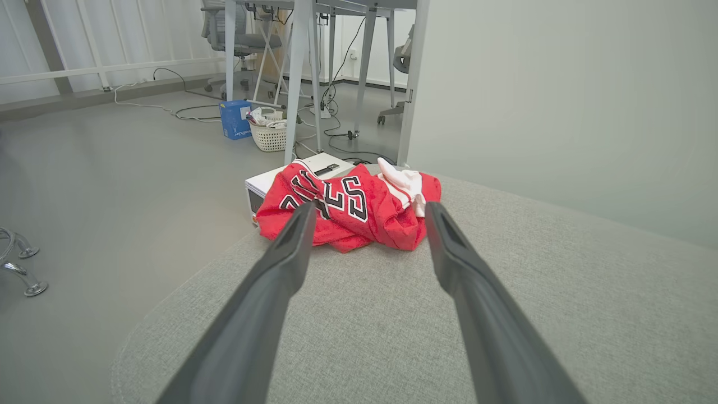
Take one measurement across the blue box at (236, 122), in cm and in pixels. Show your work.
Real span ≈ 20.7 cm
Endpoints: (234, 100), (239, 138)
Apparent span = √((239 − 234)² + (138 − 100)²) = 38 px
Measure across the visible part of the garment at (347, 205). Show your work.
Real span ≈ 9.1 cm
Endpoints: (347, 175), (348, 250)
Apparent span = √((348 − 347)² + (250 − 175)²) = 75 px
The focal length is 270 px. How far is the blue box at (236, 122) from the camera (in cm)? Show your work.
Depth = focal length × real span / apparent span = 270 × 20.7 / 38 = 147.1 cm
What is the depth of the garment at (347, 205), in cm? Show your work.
Depth = focal length × real span / apparent span = 270 × 9.1 / 75 = 32.8 cm
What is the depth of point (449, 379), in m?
0.203
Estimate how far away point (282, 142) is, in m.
1.410
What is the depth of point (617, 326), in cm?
23.4
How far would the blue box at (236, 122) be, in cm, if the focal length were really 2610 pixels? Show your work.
Depth = focal length × real span / apparent span = 2610 × 20.7 / 38 = 1421.8 cm
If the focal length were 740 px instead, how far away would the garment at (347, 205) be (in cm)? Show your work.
Depth = focal length × real span / apparent span = 740 × 9.1 / 75 = 89.8 cm
